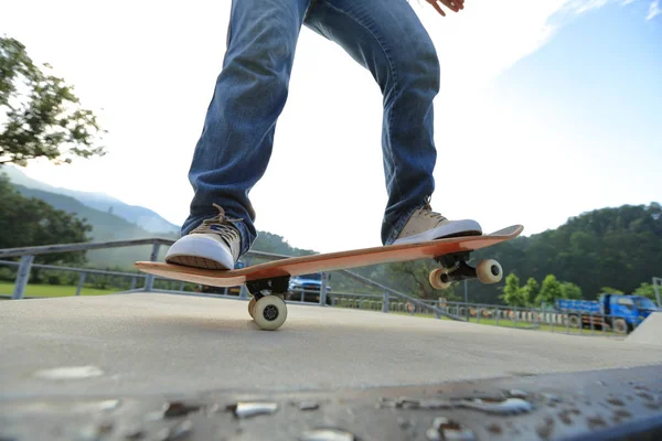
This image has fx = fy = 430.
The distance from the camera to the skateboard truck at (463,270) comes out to 37.2 inches.
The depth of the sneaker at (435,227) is 36.4 inches.
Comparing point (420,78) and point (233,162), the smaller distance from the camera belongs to point (233,162).
